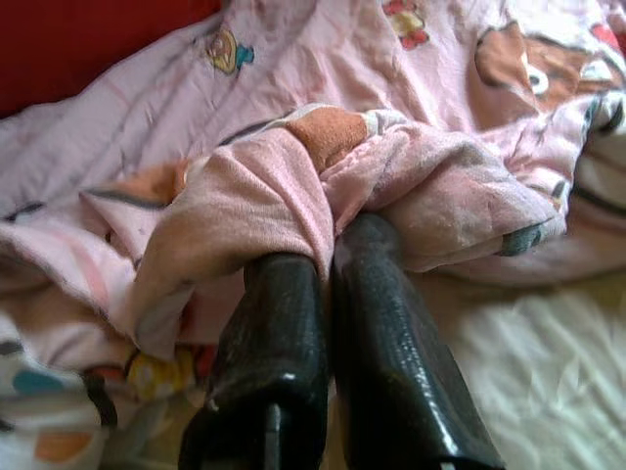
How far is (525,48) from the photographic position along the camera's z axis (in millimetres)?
518

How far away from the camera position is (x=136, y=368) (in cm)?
25.7

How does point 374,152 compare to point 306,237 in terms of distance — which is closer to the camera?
point 306,237

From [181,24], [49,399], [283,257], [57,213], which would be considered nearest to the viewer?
[283,257]

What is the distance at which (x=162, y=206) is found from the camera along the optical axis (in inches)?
12.03

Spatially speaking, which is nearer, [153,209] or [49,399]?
[49,399]

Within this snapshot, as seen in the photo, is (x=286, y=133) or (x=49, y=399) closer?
(x=286, y=133)

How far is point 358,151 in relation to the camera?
4.17 inches

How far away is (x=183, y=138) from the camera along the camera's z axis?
42.0 centimetres

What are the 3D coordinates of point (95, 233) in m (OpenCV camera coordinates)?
(-0.156, 0.001, 0.288)

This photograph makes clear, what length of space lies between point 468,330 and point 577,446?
0.10 m

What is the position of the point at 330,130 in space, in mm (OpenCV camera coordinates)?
(6, -28, 107)

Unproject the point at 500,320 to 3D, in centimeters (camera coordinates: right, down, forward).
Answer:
(15.6, 7.2, 31.4)

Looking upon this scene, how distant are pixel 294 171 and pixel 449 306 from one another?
262 mm

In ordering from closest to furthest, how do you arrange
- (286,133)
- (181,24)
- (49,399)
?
(286,133)
(49,399)
(181,24)

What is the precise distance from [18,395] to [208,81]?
1.245 ft

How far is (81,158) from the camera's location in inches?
14.36

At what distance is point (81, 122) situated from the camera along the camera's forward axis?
1.265 ft

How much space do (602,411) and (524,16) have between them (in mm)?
542

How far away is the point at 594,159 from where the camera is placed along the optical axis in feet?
1.01

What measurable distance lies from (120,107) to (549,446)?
48.4 cm

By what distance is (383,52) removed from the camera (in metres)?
0.53

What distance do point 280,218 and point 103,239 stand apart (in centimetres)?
25.6
